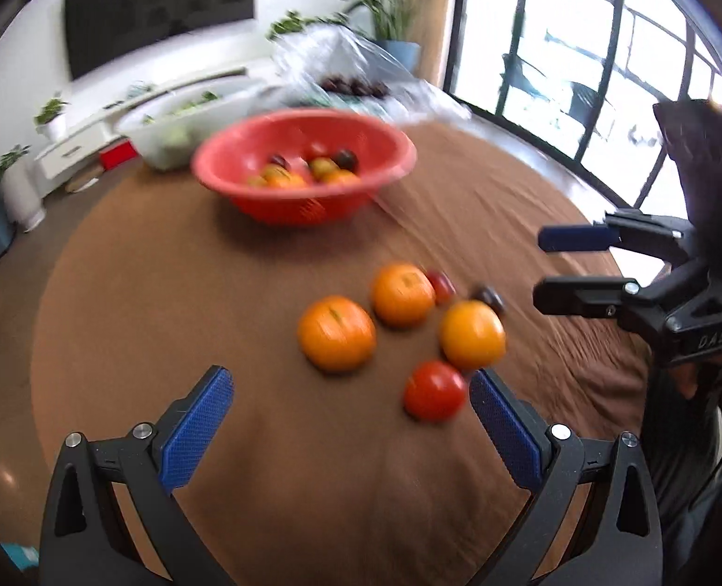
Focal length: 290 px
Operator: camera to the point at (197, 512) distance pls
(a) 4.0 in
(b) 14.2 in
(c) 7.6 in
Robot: a
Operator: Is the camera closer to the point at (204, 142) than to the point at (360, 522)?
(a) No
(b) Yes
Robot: a
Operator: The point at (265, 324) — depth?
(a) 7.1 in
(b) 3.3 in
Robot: a
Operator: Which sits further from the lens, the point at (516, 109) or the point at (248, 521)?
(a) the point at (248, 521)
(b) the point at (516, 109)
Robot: b
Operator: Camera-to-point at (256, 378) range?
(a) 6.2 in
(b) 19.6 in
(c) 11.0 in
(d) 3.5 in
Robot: a
